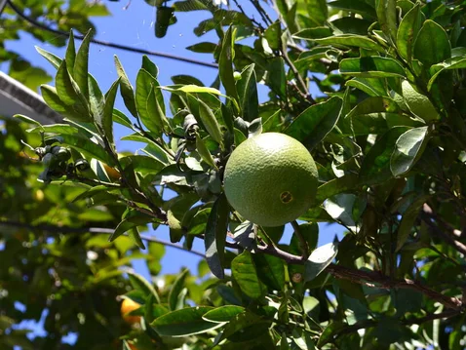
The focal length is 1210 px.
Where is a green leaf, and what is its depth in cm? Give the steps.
Position in the image: (216, 236)
Opposite edges: (213, 274), (221, 194)
Size in the image = sqrt((221 - 213)^2 + (274 - 194)^2) = 80 px
True size: about 6.3 cm
Depth = focal length * true size / size in the image = 1210 * 6.3 / 80 = 95.3 cm
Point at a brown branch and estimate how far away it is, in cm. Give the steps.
Position in the image: (367, 277)
Opposite edges: (230, 244), (460, 302)
Size in the image = sqrt((460 - 230)^2 + (302 - 244)^2) = 237 px
True size: about 20.6 cm
Depth = focal length * true size / size in the image = 1210 * 20.6 / 237 = 105.2 cm
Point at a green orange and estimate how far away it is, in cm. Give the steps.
Position in the image: (271, 179)
Opposite edges: (223, 183), (317, 175)
Size in the image = sqrt((317 - 223)^2 + (183 - 175)^2) = 94 px
True size: about 7.0 cm
Depth = focal length * true size / size in the image = 1210 * 7.0 / 94 = 90.1 cm
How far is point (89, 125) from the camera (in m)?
1.02
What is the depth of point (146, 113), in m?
1.02
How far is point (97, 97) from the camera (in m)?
1.01
